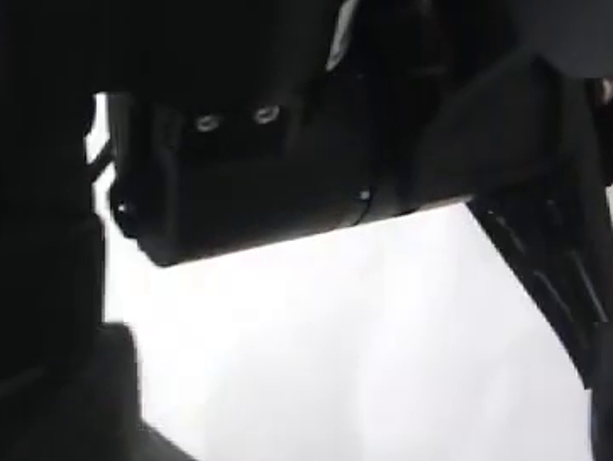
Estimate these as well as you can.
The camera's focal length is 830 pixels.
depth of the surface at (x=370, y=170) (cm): 18.4
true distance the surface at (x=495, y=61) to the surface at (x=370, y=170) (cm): 3.7
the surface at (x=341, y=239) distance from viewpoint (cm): 38.9
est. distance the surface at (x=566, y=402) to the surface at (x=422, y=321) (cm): 7.0
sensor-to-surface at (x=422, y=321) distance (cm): 35.8
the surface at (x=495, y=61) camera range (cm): 16.8
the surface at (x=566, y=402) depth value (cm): 31.3
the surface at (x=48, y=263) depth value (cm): 15.0
